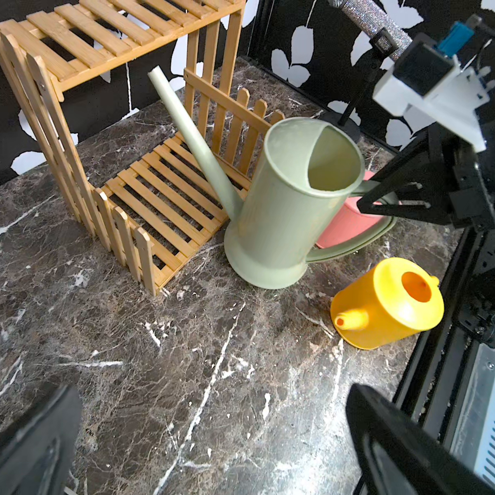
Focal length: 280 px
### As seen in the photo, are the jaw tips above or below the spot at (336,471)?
above

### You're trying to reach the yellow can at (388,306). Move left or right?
right

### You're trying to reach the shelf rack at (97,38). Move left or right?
left

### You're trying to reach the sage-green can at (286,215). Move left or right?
right

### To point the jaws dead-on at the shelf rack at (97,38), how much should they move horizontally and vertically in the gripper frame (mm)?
114 left and 131 up

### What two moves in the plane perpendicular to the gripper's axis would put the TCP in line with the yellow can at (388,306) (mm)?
224 right and 141 down

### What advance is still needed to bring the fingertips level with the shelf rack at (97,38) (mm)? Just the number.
270

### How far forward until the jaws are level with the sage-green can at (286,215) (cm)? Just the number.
23.4

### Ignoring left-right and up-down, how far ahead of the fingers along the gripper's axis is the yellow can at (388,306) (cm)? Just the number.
21.5

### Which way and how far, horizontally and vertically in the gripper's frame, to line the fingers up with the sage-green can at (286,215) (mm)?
86 right and 32 down

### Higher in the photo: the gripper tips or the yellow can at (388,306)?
the yellow can at (388,306)

